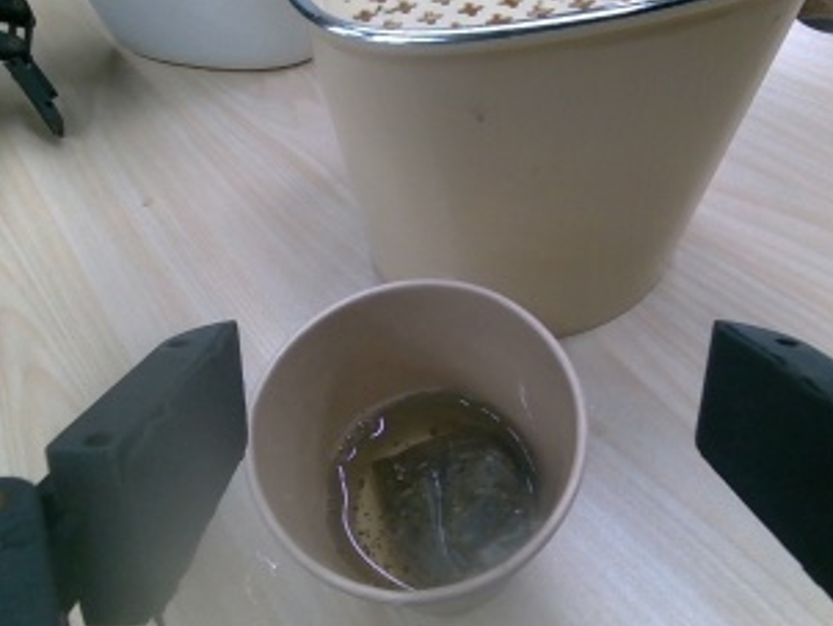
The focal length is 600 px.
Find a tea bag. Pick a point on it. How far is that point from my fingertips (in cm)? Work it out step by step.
Where the fingertips would meet: at (465, 362), depth ≈ 11.2 cm
Tea bag: at (456, 483), depth ≈ 16.6 cm
Ahead = object depth − fingertip depth = 16.6 − 11.2 = 5.4 cm
Right of the fingertips ≈ 0.2 cm
Down from the fingertips ≈ 3.8 cm
Distance = √(ahead² + right² + down²) = √(5.4² + 0.2² + 3.8²) = 6.6 cm
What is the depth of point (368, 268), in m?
0.262
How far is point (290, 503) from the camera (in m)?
0.143
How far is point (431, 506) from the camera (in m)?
0.164
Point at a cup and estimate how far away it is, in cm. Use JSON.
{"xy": [420, 335], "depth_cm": 16.3}
